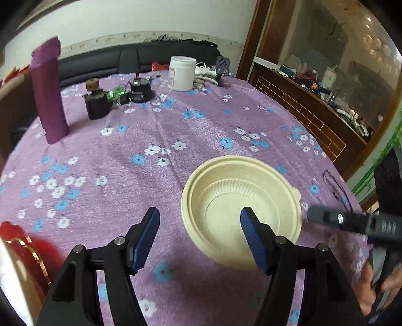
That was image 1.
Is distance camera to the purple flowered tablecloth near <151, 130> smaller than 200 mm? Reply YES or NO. NO
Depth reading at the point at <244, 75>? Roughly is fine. 1421 mm
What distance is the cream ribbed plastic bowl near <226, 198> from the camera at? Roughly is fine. 197 mm
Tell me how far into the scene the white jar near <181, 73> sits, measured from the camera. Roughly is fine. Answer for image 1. 395 mm
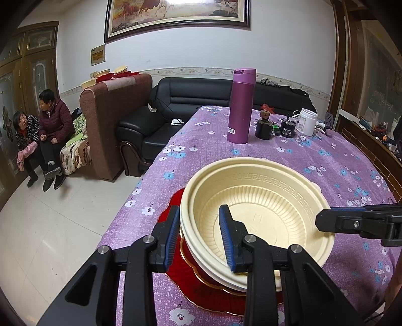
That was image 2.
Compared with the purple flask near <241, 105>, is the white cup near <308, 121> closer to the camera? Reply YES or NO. NO
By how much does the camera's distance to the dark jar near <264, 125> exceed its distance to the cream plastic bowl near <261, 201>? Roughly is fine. 285 mm
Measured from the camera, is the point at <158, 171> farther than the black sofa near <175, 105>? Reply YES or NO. NO
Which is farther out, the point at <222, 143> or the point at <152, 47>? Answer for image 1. the point at <152, 47>
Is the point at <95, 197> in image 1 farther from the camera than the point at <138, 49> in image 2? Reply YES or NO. NO
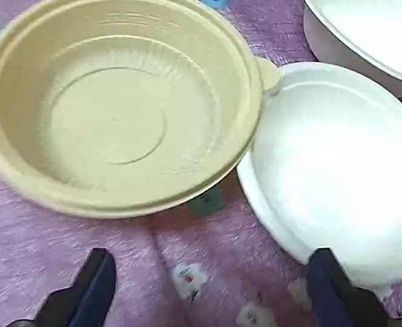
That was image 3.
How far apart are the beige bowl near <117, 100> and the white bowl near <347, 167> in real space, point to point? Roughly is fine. 148 mm
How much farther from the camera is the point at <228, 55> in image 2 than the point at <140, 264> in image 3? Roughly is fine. 1197 mm
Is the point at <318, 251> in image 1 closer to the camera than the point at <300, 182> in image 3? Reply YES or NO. YES
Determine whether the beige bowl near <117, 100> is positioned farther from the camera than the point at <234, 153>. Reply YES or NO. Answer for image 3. YES
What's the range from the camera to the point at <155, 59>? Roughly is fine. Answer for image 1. 1068 mm
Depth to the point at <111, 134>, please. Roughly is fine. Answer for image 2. 1174 mm
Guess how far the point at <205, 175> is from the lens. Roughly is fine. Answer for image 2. 153 mm
